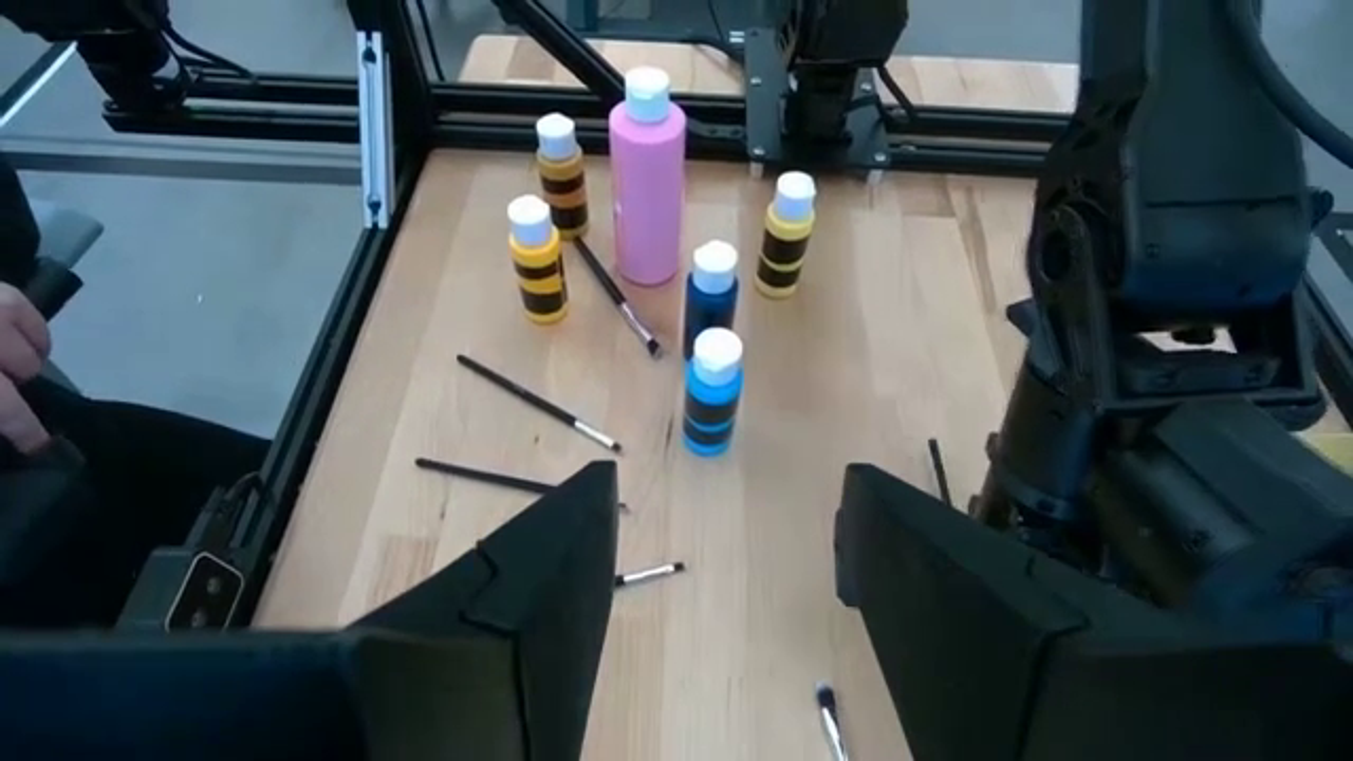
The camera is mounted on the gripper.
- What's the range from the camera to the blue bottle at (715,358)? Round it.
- approx. 0.38 metres
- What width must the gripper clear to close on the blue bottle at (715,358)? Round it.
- approx. 0.03 metres
